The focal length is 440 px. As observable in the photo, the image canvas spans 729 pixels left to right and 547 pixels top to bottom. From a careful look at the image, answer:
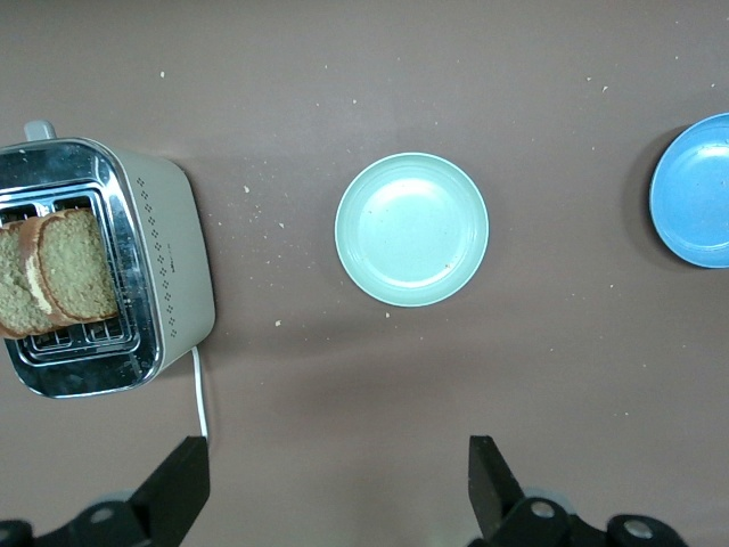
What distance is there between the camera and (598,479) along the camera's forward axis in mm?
648

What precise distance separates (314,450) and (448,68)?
1.815 ft

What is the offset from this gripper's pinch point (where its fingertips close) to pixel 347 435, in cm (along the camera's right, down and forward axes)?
(-1.9, 16.5, 47.1)

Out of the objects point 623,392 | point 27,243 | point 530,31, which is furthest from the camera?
point 623,392

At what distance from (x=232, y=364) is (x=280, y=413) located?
0.320ft

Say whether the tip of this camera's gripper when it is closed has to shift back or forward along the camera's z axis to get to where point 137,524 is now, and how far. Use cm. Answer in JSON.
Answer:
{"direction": "back", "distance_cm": 6.3}

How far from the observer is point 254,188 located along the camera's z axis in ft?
1.911

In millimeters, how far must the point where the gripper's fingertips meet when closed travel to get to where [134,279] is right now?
339

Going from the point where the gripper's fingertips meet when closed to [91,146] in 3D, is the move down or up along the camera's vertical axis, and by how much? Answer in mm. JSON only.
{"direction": "up", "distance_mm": 184}

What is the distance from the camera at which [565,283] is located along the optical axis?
0.603 m

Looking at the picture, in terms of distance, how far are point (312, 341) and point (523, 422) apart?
32.4 cm

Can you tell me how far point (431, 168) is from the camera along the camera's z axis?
56.4cm

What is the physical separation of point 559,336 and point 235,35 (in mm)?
587

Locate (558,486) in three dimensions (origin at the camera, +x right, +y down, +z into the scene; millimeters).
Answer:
(283, 308, 649)

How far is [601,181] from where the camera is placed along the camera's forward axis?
58.2 centimetres

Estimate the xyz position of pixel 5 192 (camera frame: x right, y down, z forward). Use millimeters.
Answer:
(-337, -80, 406)

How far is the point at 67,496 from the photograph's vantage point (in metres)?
0.647

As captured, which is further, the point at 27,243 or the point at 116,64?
the point at 116,64

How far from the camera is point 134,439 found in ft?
2.079

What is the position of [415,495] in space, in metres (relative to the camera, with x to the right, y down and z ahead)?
(0.070, 0.321, 0.650)

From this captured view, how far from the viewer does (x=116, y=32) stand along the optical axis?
1.811 ft

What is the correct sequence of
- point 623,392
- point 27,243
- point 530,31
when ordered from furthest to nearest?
point 623,392, point 530,31, point 27,243

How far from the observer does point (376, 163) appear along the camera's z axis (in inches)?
21.96

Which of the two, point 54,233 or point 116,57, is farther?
point 116,57

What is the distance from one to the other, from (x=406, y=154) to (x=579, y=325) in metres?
0.336

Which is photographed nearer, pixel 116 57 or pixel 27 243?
pixel 27 243

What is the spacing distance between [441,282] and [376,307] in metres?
0.094
